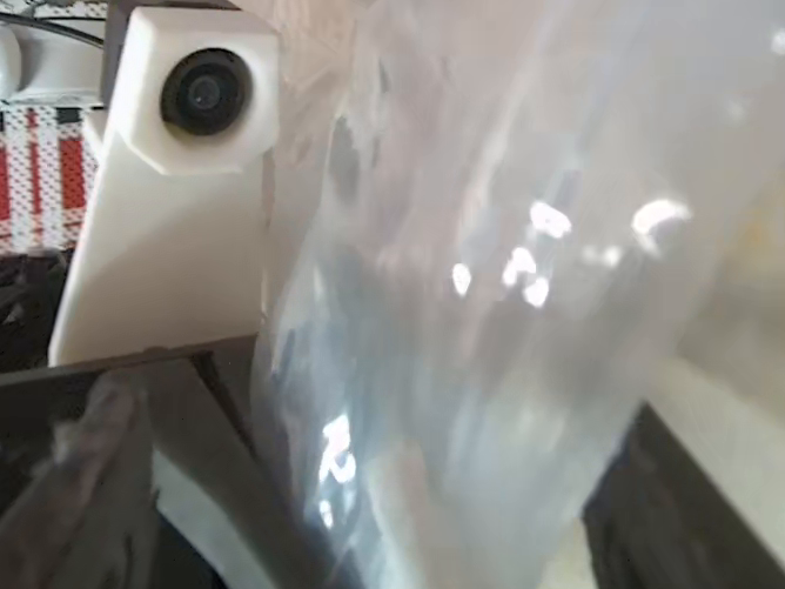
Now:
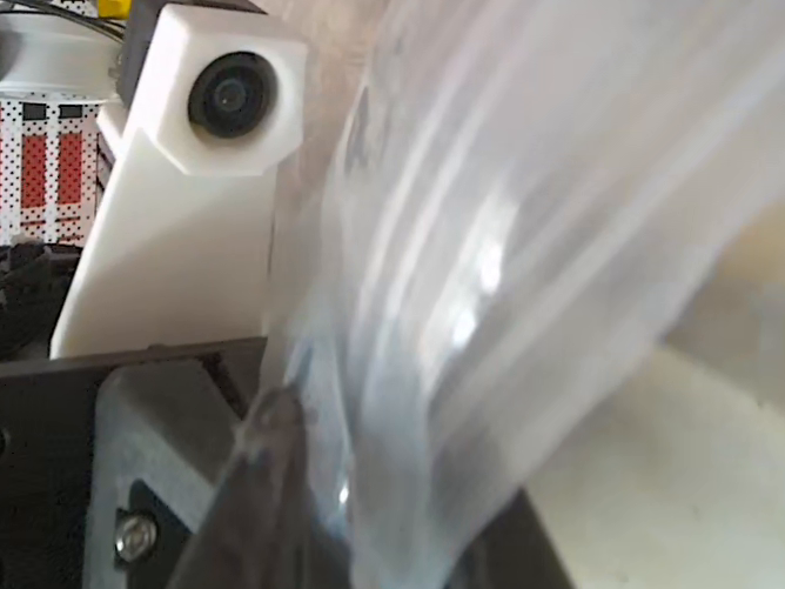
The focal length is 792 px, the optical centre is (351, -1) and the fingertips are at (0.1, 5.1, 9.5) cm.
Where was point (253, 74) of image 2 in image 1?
[225, 70]
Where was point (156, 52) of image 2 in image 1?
[128, 56]
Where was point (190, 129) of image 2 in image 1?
[165, 130]
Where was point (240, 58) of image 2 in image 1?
[210, 55]
